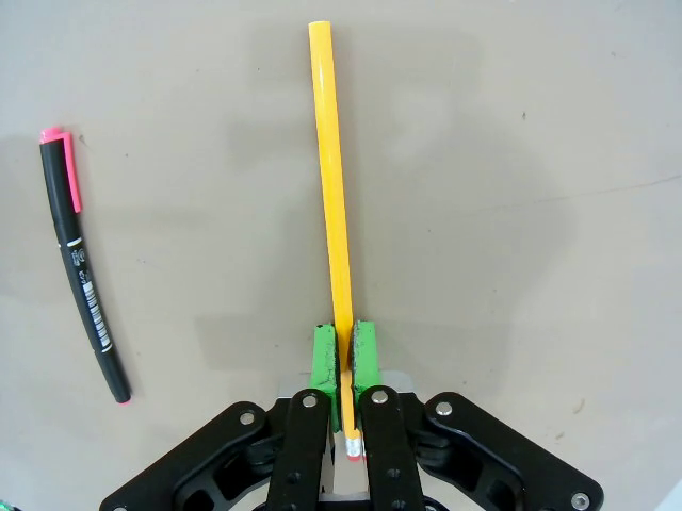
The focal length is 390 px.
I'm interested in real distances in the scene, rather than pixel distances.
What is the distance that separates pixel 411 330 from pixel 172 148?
0.375ft

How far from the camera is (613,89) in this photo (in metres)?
0.111

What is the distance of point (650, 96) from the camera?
0.362ft

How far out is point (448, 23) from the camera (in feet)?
0.351

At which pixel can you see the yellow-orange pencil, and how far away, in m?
(331, 191), 0.126 m

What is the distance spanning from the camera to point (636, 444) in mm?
189

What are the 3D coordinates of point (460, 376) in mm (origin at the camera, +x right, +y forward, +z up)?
(53, 160, -49)

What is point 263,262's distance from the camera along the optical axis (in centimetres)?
14.0

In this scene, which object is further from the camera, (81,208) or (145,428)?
(145,428)

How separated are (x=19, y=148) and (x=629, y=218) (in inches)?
10.45

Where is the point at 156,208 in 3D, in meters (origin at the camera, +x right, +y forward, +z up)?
(-0.070, 0.133, 0.021)

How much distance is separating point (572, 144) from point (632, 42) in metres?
0.056

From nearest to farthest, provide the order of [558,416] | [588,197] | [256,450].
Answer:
[256,450] → [588,197] → [558,416]

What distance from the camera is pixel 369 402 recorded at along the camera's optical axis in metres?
0.100

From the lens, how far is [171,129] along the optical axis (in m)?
0.121

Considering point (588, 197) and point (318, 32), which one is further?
point (588, 197)

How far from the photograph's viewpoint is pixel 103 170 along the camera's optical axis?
12.7cm

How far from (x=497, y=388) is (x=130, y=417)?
188 millimetres
